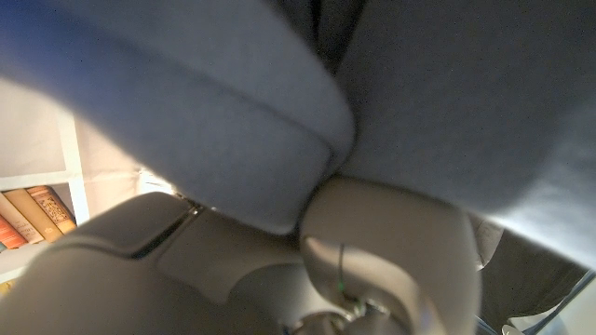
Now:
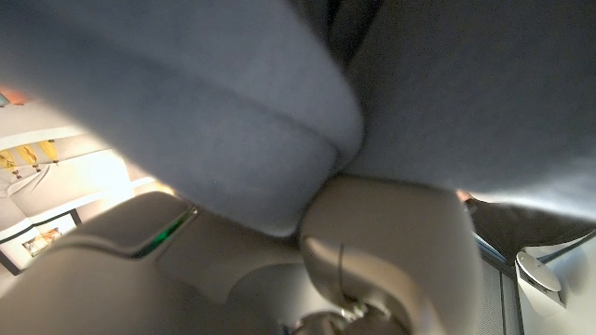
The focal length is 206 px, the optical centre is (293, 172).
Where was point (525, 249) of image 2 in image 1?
[511, 321]
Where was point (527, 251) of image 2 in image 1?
[513, 323]
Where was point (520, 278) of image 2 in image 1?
out of view
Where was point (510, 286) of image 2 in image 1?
out of view
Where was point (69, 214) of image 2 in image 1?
out of view
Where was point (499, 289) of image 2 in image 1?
out of view
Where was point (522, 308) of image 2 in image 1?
out of view
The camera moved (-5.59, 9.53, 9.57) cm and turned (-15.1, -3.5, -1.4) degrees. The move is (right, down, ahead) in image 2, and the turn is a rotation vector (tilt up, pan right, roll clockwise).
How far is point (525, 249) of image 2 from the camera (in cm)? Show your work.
Same point in image 1: (511, 321)
Lens distortion: small, but non-square pixels can throw off triangulation
Depth: about 151.0 cm
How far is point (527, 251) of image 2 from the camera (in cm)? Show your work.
Same point in image 1: (513, 323)
Lens distortion: small, but non-square pixels can throw off triangulation
Depth: about 149.5 cm
